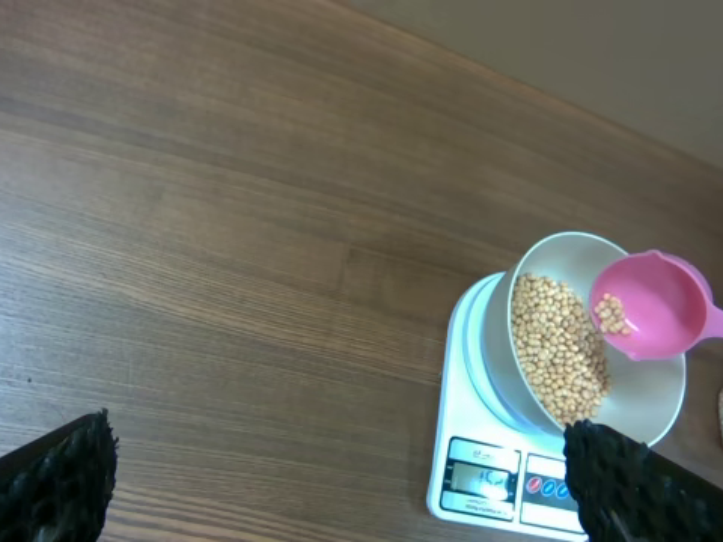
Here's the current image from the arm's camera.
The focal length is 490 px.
Q1. From the TCP, which is closer: the pink scoop or the white bowl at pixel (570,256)?
A1. Pretty sure it's the pink scoop.

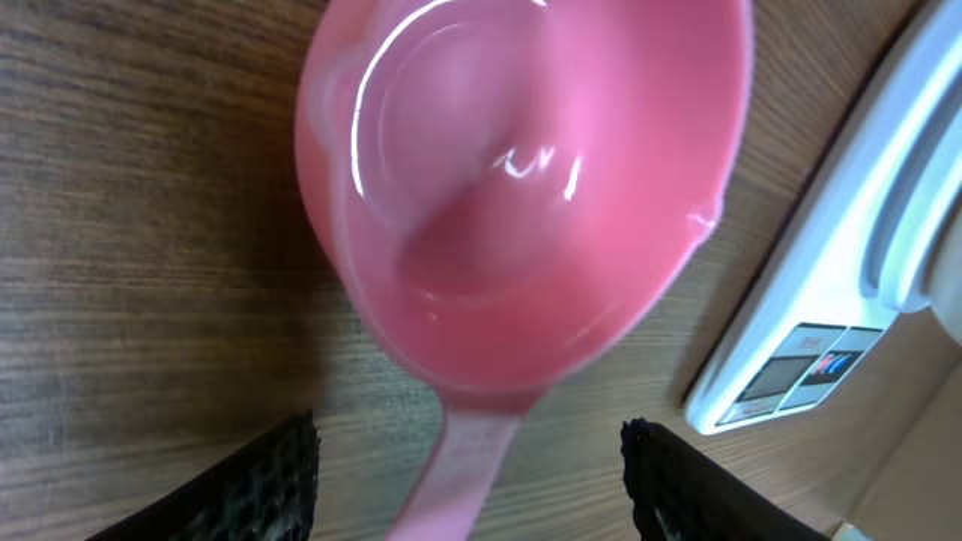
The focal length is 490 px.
Q2. From the TCP, which is closer: the white scale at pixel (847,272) or the pink scoop?
A2. Pretty sure it's the pink scoop.

